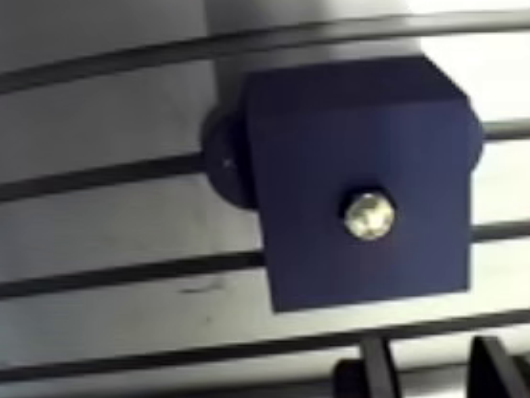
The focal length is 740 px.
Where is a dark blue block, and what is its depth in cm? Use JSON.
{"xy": [347, 127], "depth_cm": 23.6}
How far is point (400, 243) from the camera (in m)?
0.26
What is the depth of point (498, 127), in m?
0.32
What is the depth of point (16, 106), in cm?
29.2
